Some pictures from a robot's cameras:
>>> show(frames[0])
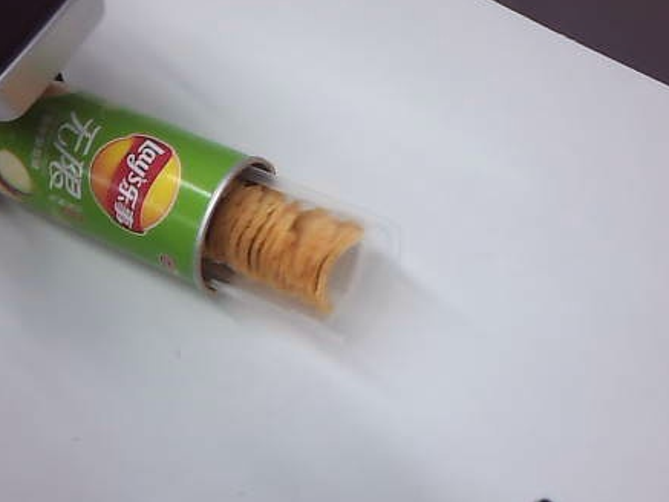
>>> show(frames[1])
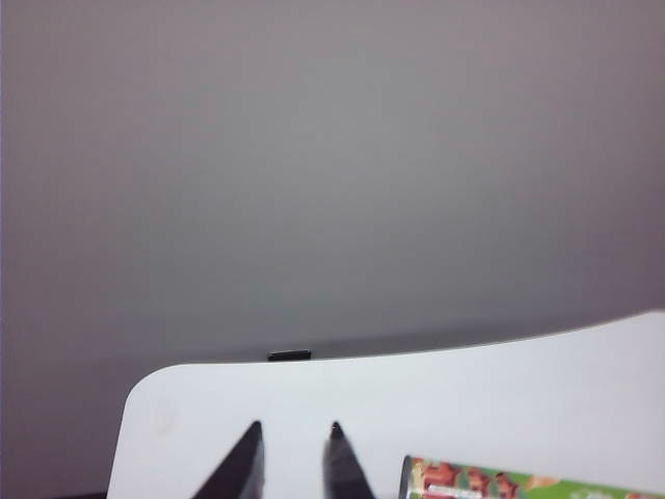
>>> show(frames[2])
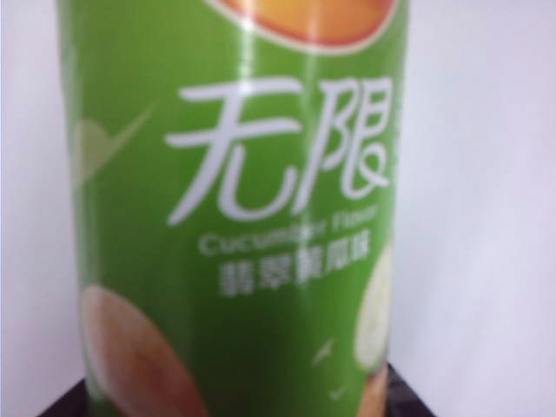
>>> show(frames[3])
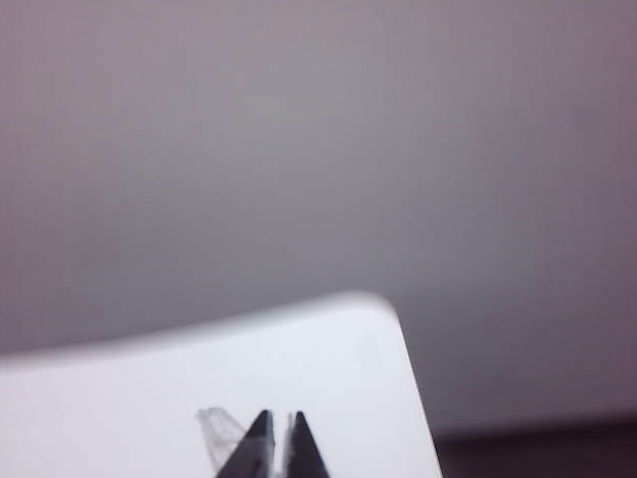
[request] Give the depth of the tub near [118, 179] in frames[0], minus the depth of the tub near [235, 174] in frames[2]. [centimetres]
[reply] 24.5 centimetres
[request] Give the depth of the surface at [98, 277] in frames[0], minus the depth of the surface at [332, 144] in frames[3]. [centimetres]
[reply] -36.8 centimetres
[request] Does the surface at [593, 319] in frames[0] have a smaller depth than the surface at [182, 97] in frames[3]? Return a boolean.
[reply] true
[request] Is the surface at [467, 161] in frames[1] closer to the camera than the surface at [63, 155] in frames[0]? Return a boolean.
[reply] false
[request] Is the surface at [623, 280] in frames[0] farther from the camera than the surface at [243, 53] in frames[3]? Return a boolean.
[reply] false
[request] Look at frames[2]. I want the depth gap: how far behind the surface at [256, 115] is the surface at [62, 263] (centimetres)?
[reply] approx. 5.9 centimetres
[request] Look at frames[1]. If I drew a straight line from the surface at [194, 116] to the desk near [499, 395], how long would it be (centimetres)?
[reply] approx. 54.2 centimetres
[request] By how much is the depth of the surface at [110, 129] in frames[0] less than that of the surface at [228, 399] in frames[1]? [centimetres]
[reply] 15.8 centimetres
